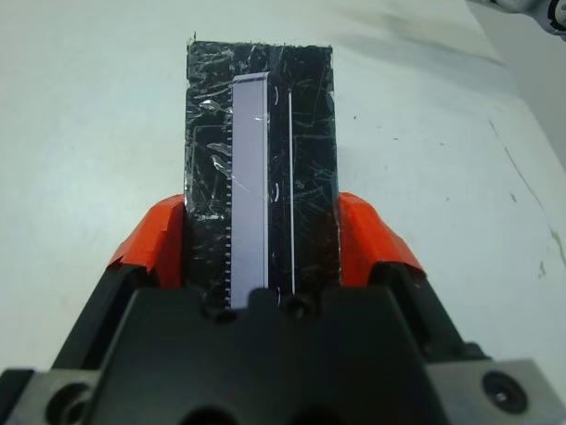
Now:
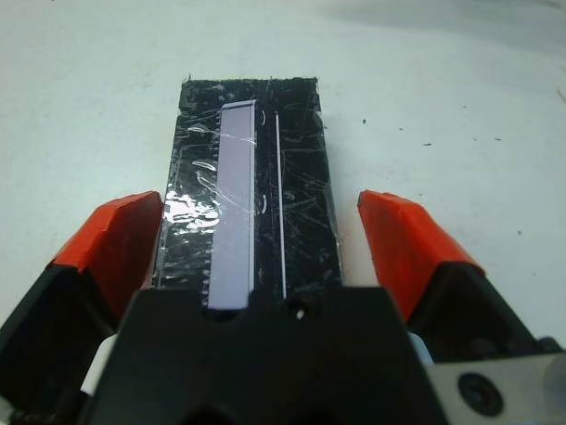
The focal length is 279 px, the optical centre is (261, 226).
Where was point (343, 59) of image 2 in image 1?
[346, 79]
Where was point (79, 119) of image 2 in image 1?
[155, 83]
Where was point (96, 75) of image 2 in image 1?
[169, 57]
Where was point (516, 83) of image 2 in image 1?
[463, 112]
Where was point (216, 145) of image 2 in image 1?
moved
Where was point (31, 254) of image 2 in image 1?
[120, 160]
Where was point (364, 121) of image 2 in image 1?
[354, 117]
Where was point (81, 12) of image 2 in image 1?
[156, 11]
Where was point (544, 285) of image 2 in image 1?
[459, 229]
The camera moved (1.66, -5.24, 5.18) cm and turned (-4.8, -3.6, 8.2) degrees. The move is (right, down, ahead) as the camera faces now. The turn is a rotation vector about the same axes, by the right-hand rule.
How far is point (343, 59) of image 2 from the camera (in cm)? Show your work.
Same point in image 1: (346, 79)
Lens distortion: small
With the camera's turn undone = (346, 79) rotated by (4.8, 3.6, -8.2) degrees = (345, 31)
Shift in y = 31 - 59 = -28 px
Pixels from centre = 31 - 226 = -195 px
Depth = (focal length * move down - pixels from centre * move ahead) / shift = (279 * (-5.24) - (-195) * 5.18) / (-28) = (-1461.96 - (-1010.1)) / (-28) = -451.86 / (-28) = 16.1 cm
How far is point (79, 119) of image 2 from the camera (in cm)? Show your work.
Same point in image 1: (155, 83)
Lens distortion: small
With the camera's turn undone = (155, 83) rotated by (4.8, 3.6, -8.2) degrees = (149, 72)
Shift in x = 149 - 79 = 70 px
Pixels from centre = 149 - 261 = -112 px
Depth = (focal length * move right - pixels from centre * move ahead) / shift = (279 * 1.66 - (-112) * 5.18) / 70 = (463.14 - (-580.16)) / 70 = 1043.3 / 70 = 14.9 cm
